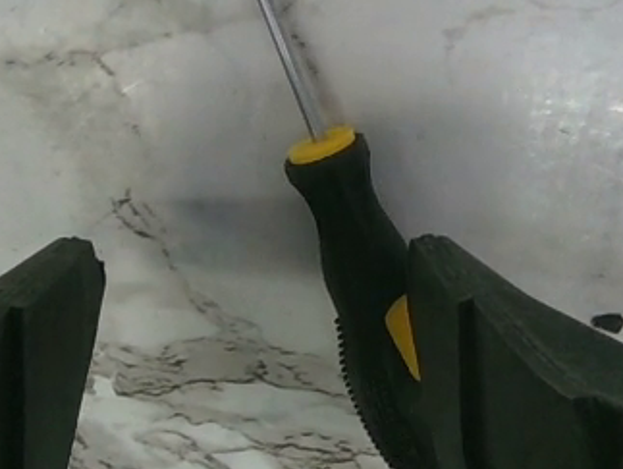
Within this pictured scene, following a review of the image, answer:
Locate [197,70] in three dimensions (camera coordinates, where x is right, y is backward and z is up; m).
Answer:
(-0.024, -0.157, 0.035)

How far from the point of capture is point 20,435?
106mm

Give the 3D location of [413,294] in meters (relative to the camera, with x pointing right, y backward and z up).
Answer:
(0.020, -0.151, -0.011)

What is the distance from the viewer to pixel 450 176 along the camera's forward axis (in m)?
0.16

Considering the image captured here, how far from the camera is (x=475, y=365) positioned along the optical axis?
0.10 m

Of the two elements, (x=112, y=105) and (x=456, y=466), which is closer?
(x=456, y=466)

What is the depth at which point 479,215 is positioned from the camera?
0.543ft

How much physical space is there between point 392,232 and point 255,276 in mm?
35

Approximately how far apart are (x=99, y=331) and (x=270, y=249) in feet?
0.17

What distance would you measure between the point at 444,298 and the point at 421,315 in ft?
0.07

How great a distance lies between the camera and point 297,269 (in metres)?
0.18

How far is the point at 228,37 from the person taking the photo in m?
0.15

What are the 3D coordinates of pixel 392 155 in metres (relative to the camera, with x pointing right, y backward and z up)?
(0.017, -0.161, 0.017)

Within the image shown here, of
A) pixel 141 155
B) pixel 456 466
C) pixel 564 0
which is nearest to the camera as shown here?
pixel 456 466

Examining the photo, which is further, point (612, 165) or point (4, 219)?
point (4, 219)

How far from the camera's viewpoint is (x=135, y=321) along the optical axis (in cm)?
18.7

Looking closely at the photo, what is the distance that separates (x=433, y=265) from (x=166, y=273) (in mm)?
74

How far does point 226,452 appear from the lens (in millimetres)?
203

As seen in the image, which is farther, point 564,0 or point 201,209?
point 201,209

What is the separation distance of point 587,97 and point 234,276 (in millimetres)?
87

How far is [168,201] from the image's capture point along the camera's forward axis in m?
0.17

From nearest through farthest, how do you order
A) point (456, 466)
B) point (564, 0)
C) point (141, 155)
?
point (456, 466)
point (564, 0)
point (141, 155)

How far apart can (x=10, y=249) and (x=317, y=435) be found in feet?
0.29
